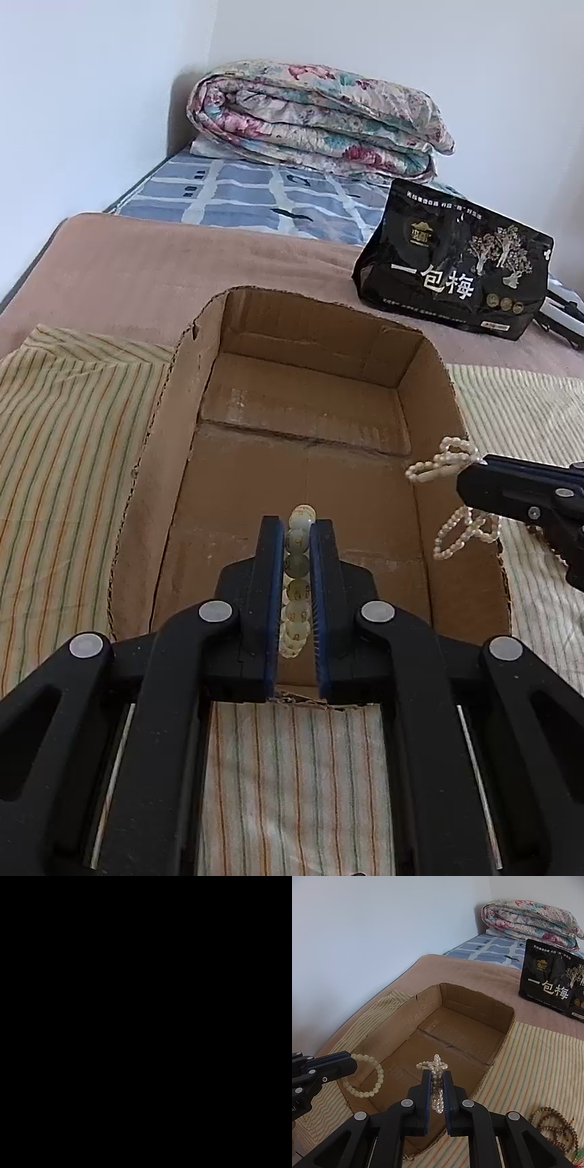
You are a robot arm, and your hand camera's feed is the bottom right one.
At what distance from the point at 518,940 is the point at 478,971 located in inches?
26.92

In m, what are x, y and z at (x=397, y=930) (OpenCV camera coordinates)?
(-0.136, -0.319, 0.432)

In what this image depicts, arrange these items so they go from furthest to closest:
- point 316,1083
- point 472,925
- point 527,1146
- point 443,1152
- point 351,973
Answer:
point 472,925
point 351,973
point 443,1152
point 316,1083
point 527,1146

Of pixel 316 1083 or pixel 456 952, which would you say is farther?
pixel 456 952

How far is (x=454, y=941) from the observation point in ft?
2.44

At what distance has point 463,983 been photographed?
0.41 meters

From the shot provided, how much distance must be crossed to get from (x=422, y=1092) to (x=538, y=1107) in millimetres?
188

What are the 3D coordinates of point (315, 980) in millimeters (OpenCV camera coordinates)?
(-300, -113, 270)

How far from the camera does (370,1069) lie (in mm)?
230

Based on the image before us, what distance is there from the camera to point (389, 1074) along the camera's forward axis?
226mm

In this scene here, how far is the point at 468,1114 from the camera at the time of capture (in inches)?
2.71

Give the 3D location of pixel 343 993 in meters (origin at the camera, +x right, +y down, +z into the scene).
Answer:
(-0.262, -0.087, 0.355)

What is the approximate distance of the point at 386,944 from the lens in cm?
42.2

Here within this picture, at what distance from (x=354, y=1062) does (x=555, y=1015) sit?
1.314 feet

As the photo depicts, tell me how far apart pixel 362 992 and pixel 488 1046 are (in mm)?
379

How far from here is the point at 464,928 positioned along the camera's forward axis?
789 mm

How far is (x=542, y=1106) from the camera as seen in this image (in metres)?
0.15

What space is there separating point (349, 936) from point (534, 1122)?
1.815 ft

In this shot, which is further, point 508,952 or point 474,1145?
point 508,952

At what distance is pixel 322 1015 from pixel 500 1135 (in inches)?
17.13

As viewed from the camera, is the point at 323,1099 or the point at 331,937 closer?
the point at 323,1099

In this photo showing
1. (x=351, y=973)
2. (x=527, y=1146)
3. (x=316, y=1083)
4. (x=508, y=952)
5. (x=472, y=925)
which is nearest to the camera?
(x=527, y=1146)

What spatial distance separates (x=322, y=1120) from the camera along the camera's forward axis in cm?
17.4
